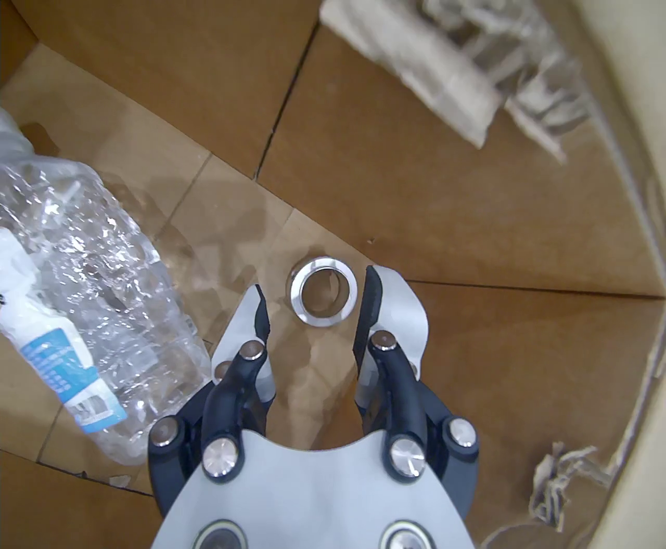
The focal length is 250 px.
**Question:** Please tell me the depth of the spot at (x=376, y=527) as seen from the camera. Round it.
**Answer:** 2 inches

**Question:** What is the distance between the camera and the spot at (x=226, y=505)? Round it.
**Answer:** 2 inches

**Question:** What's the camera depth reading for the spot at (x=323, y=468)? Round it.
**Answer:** 2 inches

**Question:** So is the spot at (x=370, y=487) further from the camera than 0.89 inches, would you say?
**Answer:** yep

